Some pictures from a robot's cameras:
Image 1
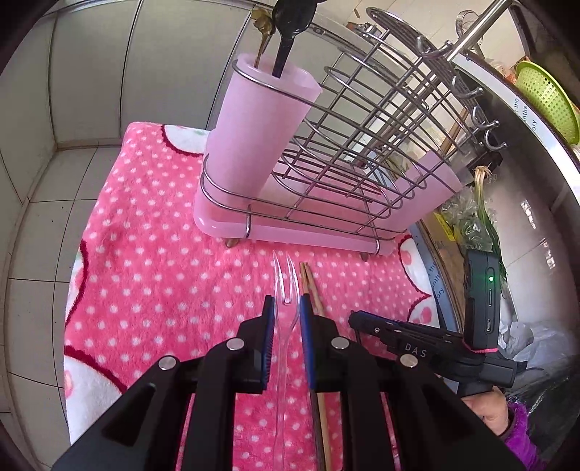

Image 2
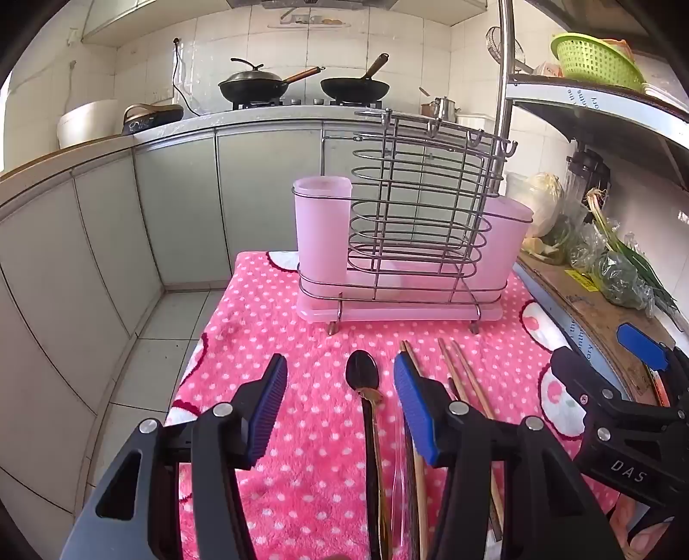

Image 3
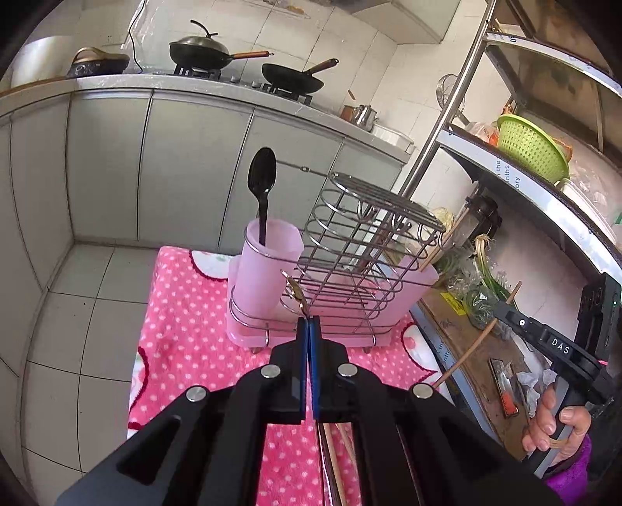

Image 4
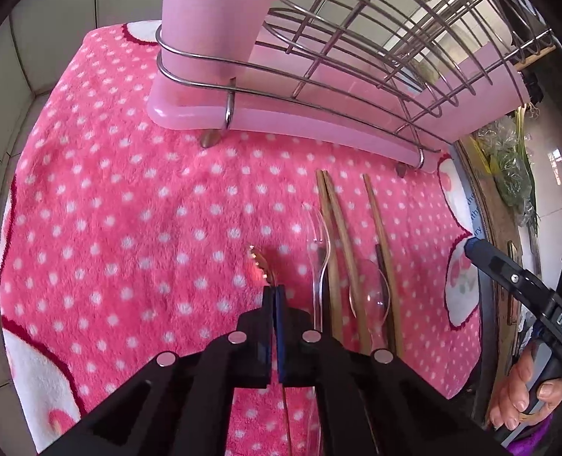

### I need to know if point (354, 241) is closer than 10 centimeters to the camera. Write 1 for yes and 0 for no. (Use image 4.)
0

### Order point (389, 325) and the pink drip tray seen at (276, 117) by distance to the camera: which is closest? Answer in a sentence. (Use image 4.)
Pretty sure it's the pink drip tray seen at (276, 117).

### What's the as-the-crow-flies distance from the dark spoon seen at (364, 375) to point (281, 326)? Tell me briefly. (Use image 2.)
12 centimeters

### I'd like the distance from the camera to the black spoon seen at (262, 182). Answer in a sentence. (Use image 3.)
That's 23 centimeters.

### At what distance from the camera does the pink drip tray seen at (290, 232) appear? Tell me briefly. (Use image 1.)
Close to 22 centimeters.

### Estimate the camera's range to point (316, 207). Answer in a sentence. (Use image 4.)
That's 16 centimeters.

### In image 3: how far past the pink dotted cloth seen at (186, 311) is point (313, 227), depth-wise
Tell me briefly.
89 centimeters more distance.

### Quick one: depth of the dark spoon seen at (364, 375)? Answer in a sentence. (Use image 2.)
Its depth is about 25 centimeters.

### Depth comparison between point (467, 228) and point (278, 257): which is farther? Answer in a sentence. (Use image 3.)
Point (467, 228) is deeper.

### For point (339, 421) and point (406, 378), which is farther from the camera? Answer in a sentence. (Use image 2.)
My answer is point (339, 421).

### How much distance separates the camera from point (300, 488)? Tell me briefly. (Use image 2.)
Estimated at 16 centimeters.

